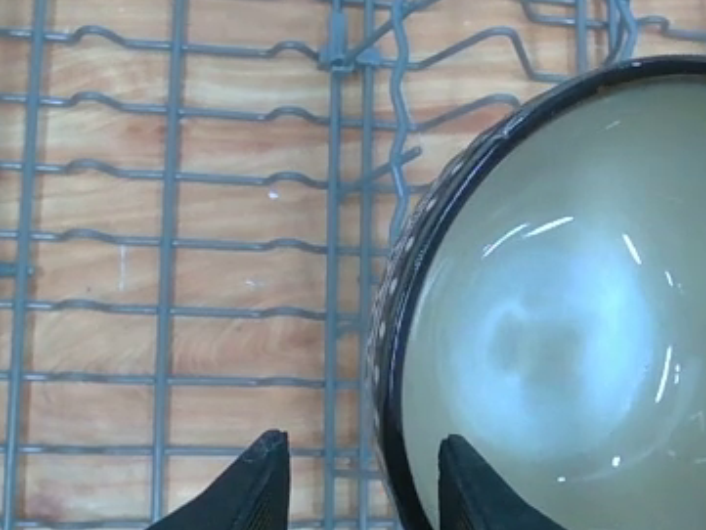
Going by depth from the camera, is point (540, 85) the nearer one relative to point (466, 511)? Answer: no
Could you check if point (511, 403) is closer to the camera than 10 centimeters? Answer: no
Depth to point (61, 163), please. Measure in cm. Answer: Close to 36.4 centimeters.
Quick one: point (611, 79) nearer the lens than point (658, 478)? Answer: yes
